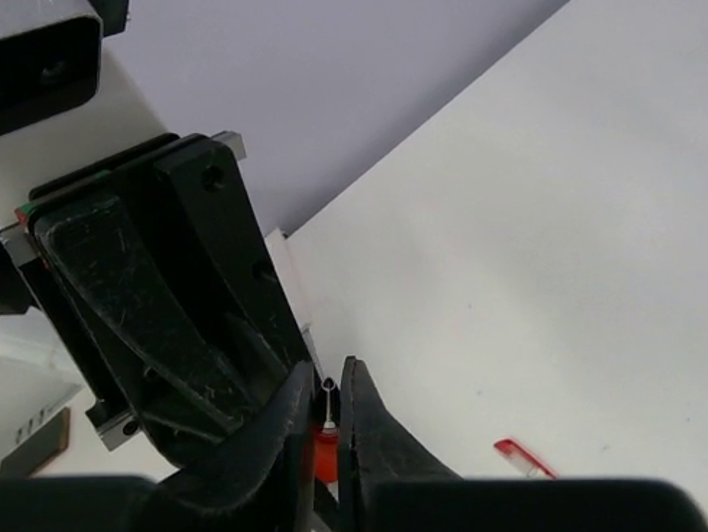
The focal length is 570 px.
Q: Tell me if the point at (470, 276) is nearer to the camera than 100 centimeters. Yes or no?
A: Yes.
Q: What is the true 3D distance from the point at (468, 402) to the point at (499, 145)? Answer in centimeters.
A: 27.2 centimeters.
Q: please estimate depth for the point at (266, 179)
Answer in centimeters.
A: 71.3 centimeters.
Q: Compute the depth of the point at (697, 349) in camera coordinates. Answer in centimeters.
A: 37.2 centimeters.
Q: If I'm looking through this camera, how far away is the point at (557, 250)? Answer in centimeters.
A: 47.8 centimeters.
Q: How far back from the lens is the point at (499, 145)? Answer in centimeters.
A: 58.5 centimeters.
